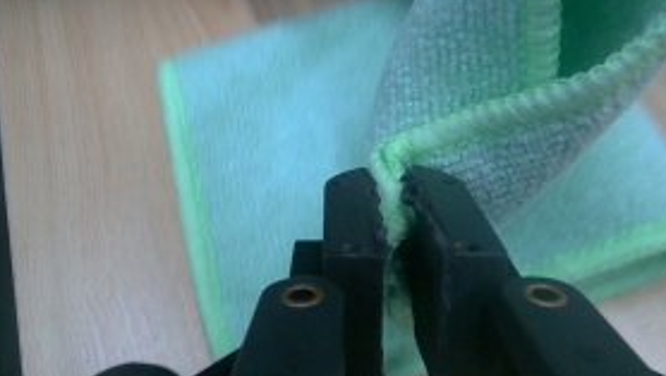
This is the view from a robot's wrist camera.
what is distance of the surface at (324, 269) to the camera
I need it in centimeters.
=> ~7.4 cm
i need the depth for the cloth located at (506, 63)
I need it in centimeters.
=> ~9.1 cm
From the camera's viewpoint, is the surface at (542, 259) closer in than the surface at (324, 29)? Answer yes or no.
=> Yes
